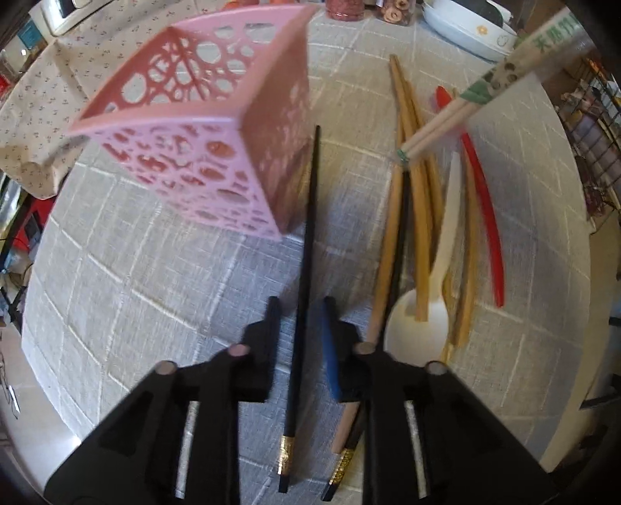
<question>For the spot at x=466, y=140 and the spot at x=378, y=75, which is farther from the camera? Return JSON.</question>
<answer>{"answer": "spot at x=378, y=75"}</answer>
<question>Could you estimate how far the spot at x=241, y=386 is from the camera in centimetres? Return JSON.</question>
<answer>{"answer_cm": 6.4}</answer>
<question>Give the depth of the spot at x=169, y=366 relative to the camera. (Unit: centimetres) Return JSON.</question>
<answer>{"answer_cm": 6.2}</answer>
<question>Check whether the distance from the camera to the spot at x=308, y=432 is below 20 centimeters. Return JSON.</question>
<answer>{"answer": true}</answer>
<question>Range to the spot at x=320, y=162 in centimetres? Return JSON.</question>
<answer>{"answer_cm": 17.1}</answer>
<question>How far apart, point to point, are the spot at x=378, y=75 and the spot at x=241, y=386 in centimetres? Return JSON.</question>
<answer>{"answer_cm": 28.9}</answer>
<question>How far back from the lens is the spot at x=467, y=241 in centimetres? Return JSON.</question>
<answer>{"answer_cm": 14.4}</answer>
